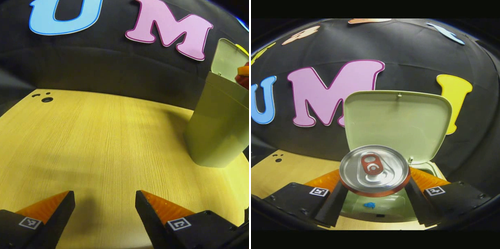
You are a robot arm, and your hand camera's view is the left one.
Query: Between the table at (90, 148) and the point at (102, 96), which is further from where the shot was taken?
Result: The point at (102, 96).
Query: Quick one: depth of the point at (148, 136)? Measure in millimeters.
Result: 427 mm.
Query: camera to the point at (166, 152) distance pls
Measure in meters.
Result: 0.376 m.
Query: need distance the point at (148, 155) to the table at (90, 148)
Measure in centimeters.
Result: 15.9 cm.
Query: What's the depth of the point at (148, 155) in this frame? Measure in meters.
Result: 0.353 m.
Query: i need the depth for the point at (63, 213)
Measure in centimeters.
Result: 8.6 cm.
